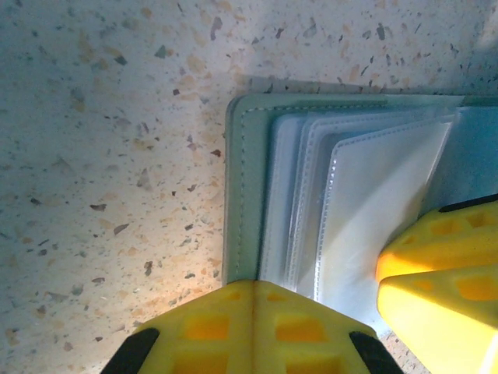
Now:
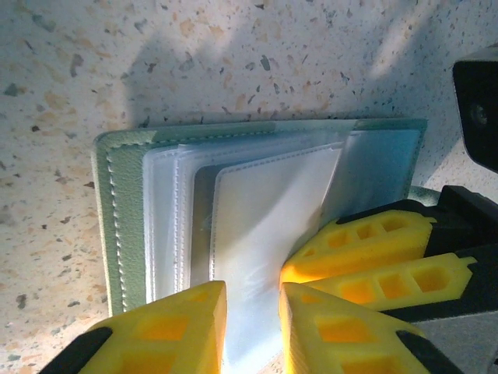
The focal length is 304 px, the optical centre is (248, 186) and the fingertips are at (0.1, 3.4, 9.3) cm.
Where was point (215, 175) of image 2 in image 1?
[332, 148]
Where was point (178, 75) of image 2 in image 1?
[302, 42]
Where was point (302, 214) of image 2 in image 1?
[405, 197]
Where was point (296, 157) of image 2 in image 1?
[407, 131]
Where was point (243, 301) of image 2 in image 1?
[343, 285]
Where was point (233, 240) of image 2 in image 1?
[342, 215]
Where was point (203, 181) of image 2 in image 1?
[323, 152]
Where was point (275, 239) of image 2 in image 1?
[378, 221]
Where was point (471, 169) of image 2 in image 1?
out of view
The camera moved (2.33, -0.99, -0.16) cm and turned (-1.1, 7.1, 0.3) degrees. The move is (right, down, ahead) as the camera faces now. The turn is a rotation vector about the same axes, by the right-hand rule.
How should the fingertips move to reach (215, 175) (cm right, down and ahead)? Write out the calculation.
In image 1: (332, 148)
Lens distortion: small
With the camera's turn undone = (332, 148) rotated by (1.1, -7.1, -0.3) degrees = (293, 143)
Shift in x = 293 - 215 = 78 px
Pixels from centre = 293 - 248 = 45 px
Depth = (focal length * move right - pixels from centre * move ahead) / shift = (304 * 2.33 - 45 * (-0.16)) / 78 = (708.32 - (-7.2)) / 78 = 715.52 / 78 = 9.2 cm
Right of the camera = (x - centre x) * depth / focal length = (215 - 248) * 9.2 / 304 = -1.0 cm
Down from the camera = (y - centre y) * depth / focal length = (175 - 186) * 9.2 / 304 = -0.3 cm
Offset = (right, down, depth) - fingertips = (-1.0, -0.3, 9.2) - (0.1, 3.4, 9.3) = (-1.1, -3.7, -0.1) cm
Between the fingers? no
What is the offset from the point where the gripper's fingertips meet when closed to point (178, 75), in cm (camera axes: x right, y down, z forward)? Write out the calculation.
In image 1: (302, 42)
Lens distortion: small
With the camera's turn undone = (302, 42) rotated by (1.1, -7.1, -0.3) degrees = (263, 37)
Shift in x = 263 - 178 = 85 px
Pixels from centre = 263 - 248 = 15 px
Depth = (focal length * move right - pixels from centre * move ahead) / shift = (304 * 2.33 - 15 * (-0.16)) / 85 = (708.32 - (-2.4)) / 85 = 710.72 / 85 = 8.4 cm
Right of the camera = (x - centre x) * depth / focal length = (178 - 248) * 8.4 / 304 = -1.9 cm
Down from the camera = (y - centre y) * depth / focal length = (75 - 186) * 8.4 / 304 = -3.1 cm
Offset = (right, down, depth) - fingertips = (-1.9, -3.1, 8.4) - (0.1, 3.4, 9.3) = (-2.0, -6.5, -0.9) cm
Between the fingers? no
